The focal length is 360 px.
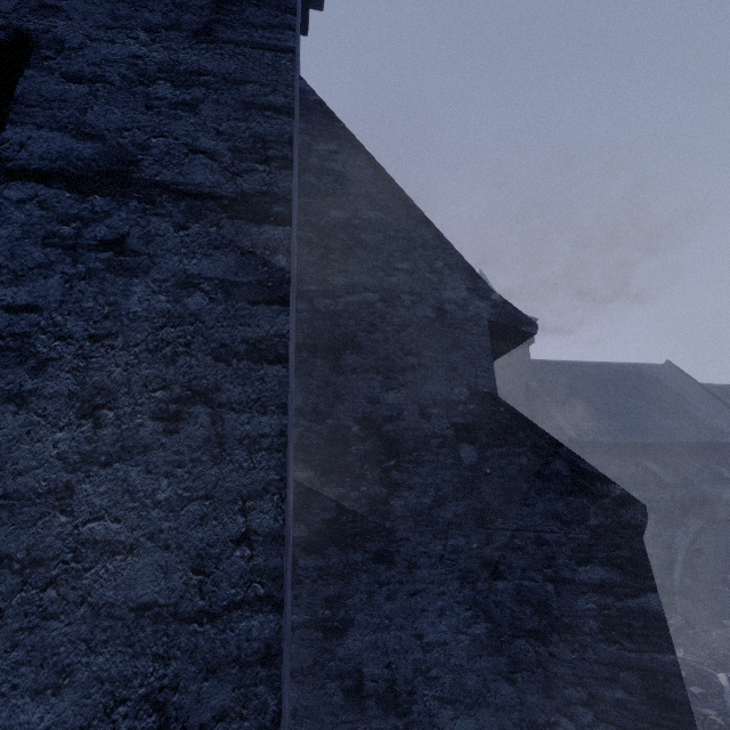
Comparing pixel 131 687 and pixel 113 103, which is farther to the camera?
pixel 113 103

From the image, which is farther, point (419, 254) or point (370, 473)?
point (419, 254)

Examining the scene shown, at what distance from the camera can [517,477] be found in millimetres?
3801

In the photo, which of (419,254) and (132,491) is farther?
(419,254)

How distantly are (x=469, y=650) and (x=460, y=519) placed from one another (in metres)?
1.16

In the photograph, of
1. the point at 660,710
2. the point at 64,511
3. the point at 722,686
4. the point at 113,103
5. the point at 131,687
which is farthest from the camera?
the point at 722,686

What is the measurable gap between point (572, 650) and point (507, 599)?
612 mm

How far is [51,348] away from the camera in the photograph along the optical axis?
143cm

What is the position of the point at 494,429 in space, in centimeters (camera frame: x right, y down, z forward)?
(143, 71, 404)

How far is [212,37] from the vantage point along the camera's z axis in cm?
212

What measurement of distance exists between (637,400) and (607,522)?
24496 millimetres

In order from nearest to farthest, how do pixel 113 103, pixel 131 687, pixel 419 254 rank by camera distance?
pixel 131 687, pixel 113 103, pixel 419 254

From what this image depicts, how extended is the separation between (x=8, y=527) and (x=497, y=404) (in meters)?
3.93

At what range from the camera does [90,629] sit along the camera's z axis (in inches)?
46.7

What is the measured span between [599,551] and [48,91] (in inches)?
198

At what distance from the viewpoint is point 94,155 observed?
5.70 feet

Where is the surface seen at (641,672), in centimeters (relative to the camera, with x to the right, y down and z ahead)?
(228, 253, 300)

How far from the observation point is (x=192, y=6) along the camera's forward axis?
2.17 metres

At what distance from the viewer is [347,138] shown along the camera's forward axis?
5348 millimetres

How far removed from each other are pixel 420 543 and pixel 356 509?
0.74m

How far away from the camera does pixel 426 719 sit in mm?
3268

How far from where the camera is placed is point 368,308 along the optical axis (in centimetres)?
449

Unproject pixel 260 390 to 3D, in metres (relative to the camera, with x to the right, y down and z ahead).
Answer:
(-0.44, 0.11, 1.52)
